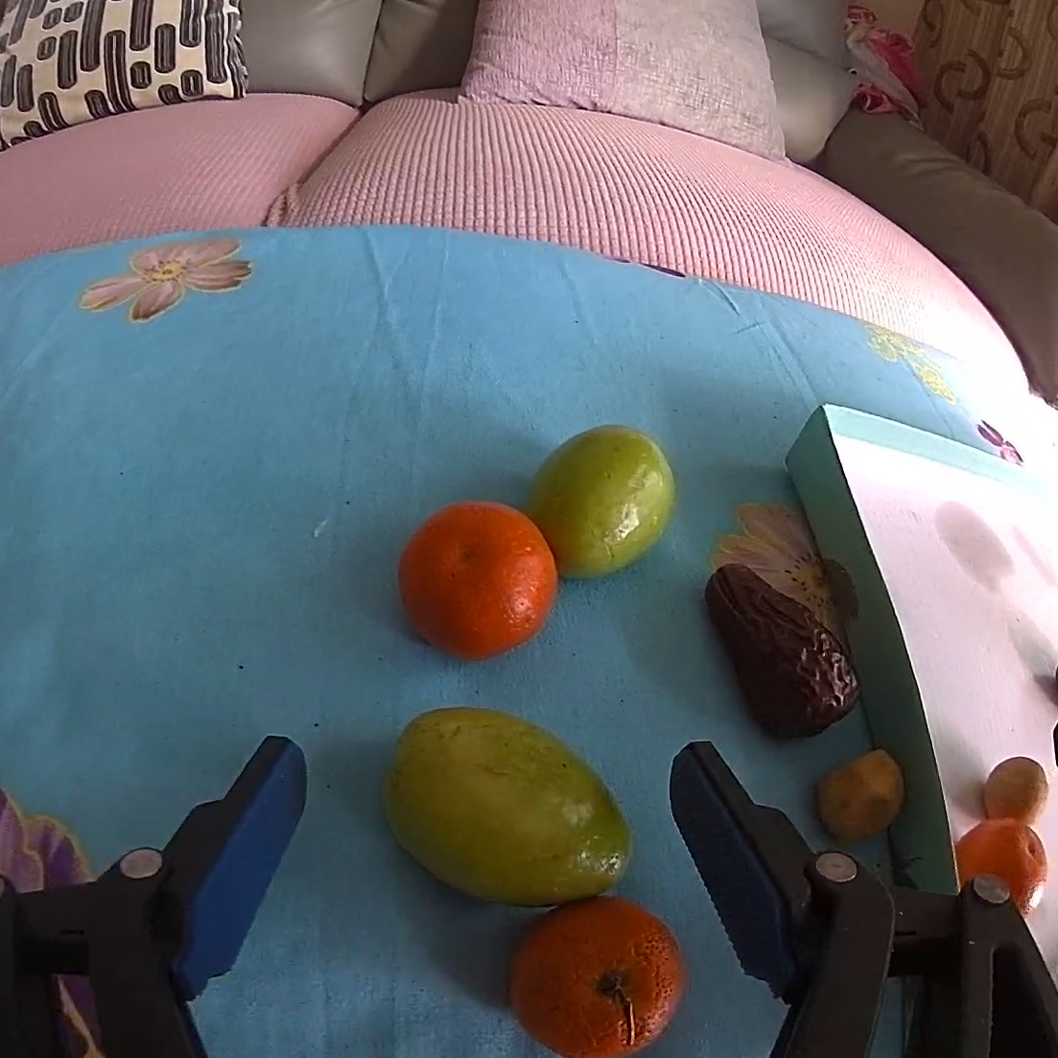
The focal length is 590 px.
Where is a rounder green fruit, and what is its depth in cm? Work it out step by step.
Position in the image: (602, 501)
Endpoints: (570, 438), (638, 560)
Size in pixels = √((638 - 570)² + (560 - 438)²) = 140 px
Actual size ≈ 3.8 cm
Distance = focal length · actual size / size in pixels = 590 · 3.8 / 140 = 16.0 cm
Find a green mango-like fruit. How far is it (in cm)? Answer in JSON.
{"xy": [504, 807], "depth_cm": 10.2}
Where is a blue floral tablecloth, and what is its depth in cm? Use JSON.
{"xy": [108, 524], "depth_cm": 15.5}
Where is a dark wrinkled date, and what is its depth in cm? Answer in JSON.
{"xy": [779, 653], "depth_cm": 13.9}
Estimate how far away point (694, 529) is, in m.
0.185
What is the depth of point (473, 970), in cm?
10.8
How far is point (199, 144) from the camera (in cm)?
37.1
